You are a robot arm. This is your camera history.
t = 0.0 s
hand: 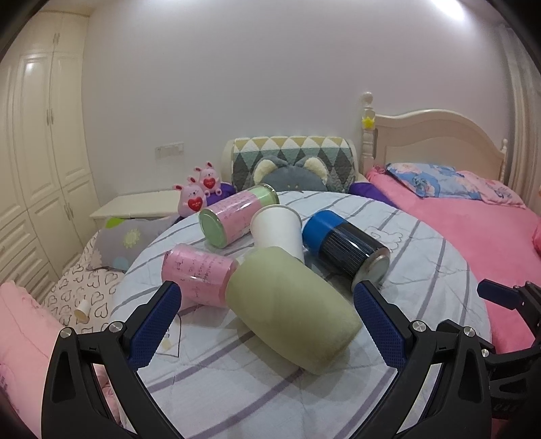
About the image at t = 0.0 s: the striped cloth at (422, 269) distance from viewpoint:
22.7 cm
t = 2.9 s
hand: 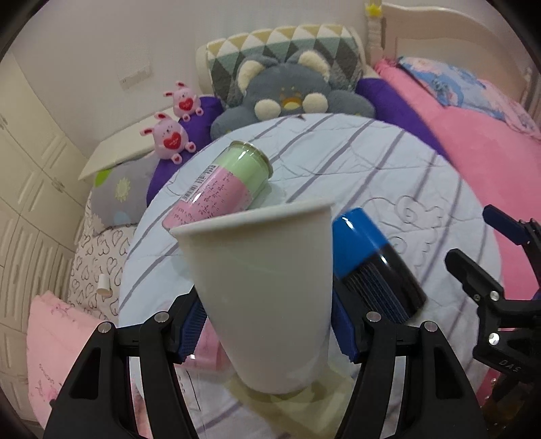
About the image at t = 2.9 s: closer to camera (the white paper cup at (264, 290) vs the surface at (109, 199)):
The white paper cup at (264, 290)
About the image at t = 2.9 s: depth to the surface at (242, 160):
22.0 cm
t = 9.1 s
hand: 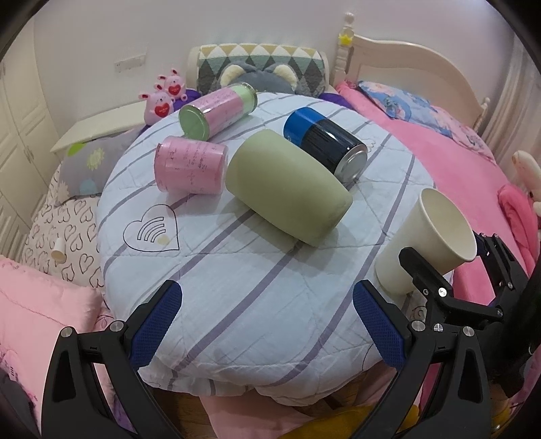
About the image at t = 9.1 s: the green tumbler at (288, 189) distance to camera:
16.3 cm
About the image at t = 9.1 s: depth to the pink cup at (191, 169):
18.7 cm
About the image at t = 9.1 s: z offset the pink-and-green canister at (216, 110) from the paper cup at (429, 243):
15.6 cm
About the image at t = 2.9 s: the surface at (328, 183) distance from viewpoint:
25.4 cm
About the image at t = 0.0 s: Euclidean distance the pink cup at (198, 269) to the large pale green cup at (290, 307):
9.8 cm
